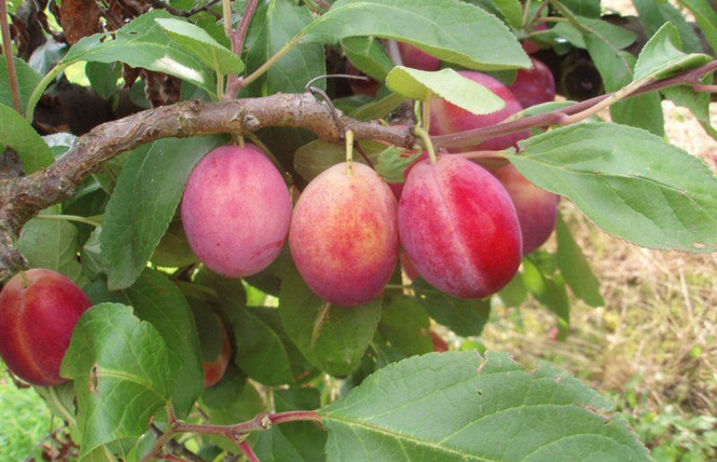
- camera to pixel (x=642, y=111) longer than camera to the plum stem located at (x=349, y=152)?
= Yes
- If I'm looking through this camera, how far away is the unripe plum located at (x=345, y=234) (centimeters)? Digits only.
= 35.9
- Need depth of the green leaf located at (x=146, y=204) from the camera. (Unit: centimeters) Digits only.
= 38.5
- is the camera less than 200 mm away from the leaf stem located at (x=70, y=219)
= No
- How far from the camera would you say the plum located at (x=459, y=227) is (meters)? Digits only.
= 0.359
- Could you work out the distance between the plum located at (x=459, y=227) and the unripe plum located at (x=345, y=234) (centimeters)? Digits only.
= 3.7
